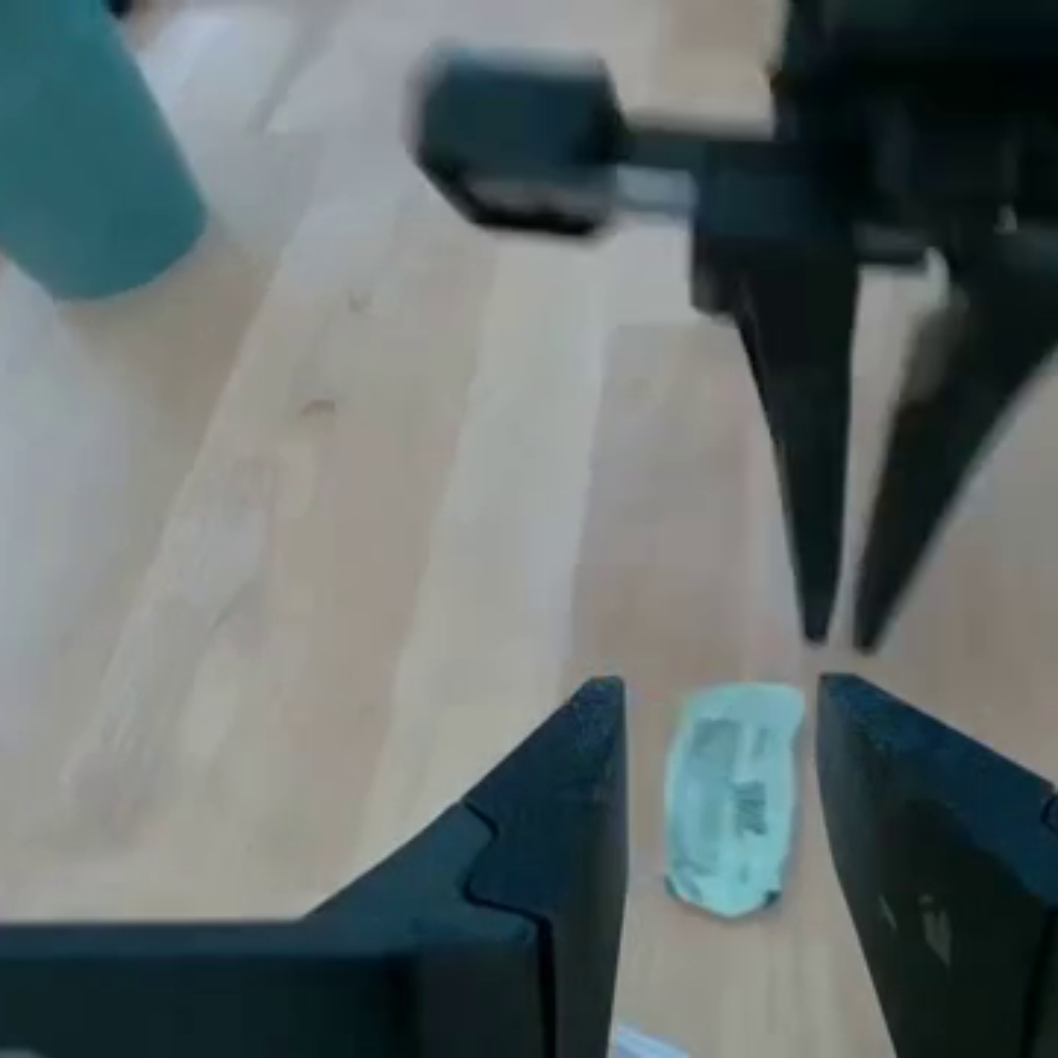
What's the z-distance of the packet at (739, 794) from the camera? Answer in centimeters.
The depth of the packet at (739, 794) is 23 centimeters.
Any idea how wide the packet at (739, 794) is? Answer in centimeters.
The true width of the packet at (739, 794) is 3 centimeters.
